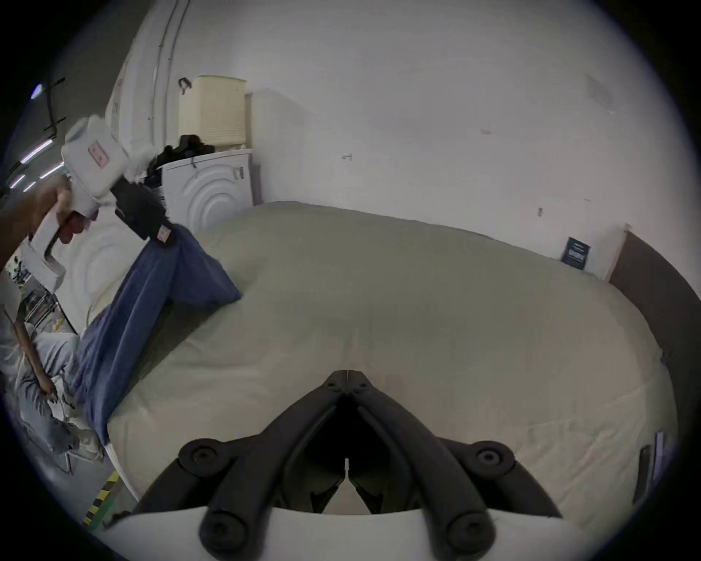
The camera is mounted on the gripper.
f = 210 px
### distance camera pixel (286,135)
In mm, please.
999 millimeters.

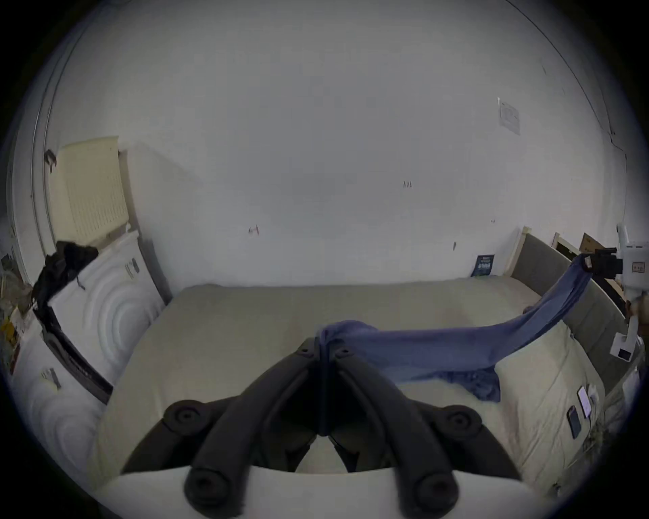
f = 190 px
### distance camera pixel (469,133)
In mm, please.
588 millimeters.

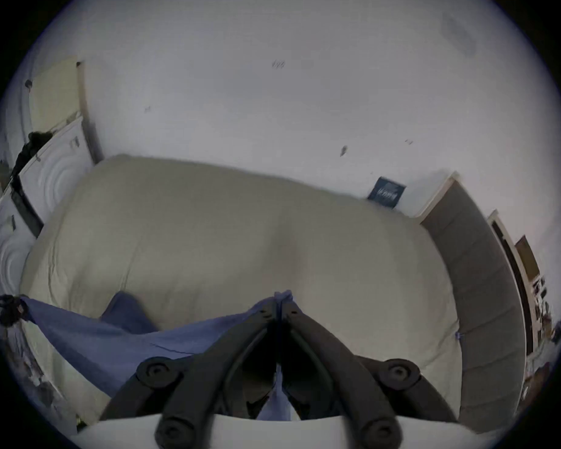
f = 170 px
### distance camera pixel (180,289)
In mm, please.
367 millimeters.

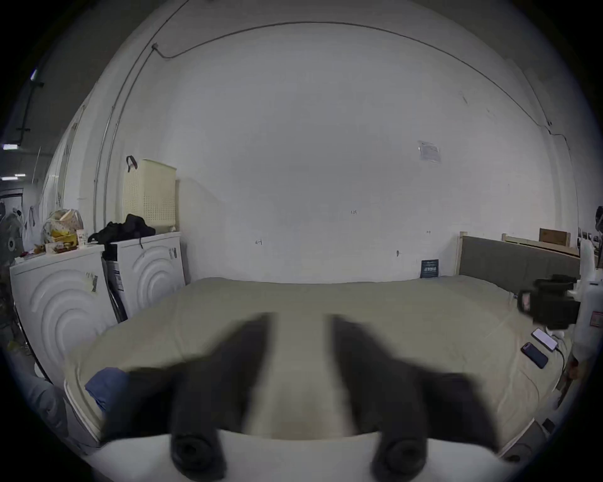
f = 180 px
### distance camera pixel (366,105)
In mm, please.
1053 millimeters.

